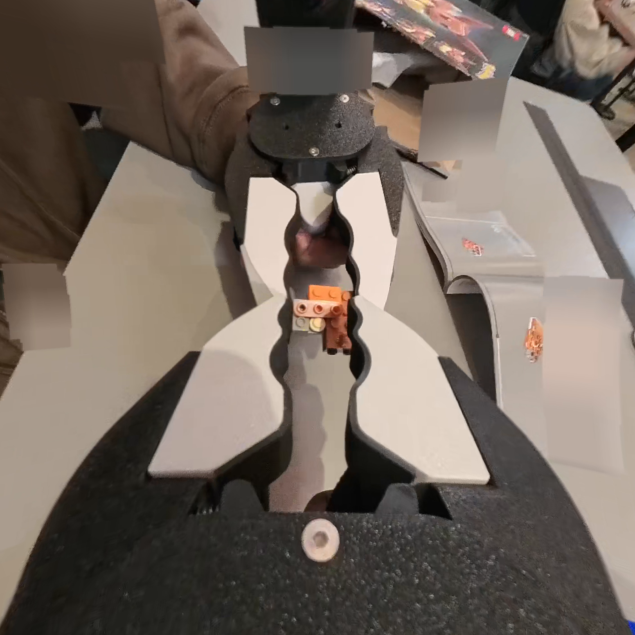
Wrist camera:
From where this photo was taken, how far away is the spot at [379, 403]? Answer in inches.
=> 3.1 in
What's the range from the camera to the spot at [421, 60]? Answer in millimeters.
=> 444 mm
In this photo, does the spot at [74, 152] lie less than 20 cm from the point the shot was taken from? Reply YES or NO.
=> NO
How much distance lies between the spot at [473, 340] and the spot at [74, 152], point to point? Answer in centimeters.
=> 40.4 cm
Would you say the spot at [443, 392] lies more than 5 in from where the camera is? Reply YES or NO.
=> NO
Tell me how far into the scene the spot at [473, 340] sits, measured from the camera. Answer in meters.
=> 0.298 m
